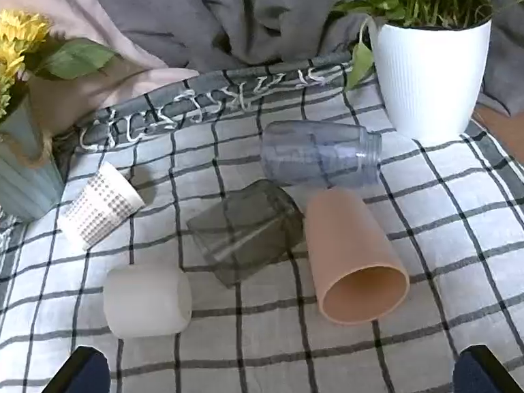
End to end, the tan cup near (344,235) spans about 12.0 centimetres.
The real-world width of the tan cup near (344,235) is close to 6.6 centimetres.
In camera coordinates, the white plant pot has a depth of 39.6 centimetres.
